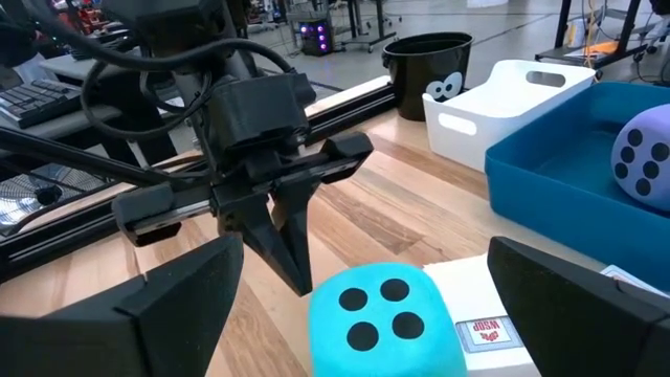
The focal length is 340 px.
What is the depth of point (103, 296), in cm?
6.4
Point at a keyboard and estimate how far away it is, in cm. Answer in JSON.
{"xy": [43, 100], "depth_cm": 77.9}
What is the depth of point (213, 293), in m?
0.09
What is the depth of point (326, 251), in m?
0.36
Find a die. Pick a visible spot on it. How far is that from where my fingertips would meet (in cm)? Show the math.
Where the fingertips would meet: pixel (368, 247), depth ≈ 10.9 cm
Die: pixel (382, 331), depth ≈ 18.1 cm
Forward = object depth − fingertip depth = 18.1 − 10.9 = 7.2 cm
Right of the fingertips ≈ 1.5 cm
Down from the fingertips ≈ 5.7 cm
Straight-line distance = √(forward² + right² + down²) = √(7.2² + 1.5² + 5.7²) = 9.3 cm
